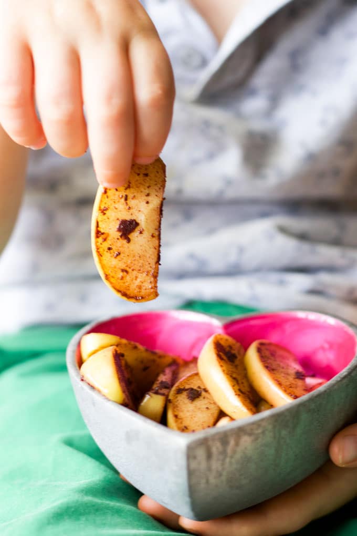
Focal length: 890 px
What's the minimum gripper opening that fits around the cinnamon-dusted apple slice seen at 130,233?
2.6 cm or so.
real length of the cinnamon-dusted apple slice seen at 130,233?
Around 5.2 cm long.
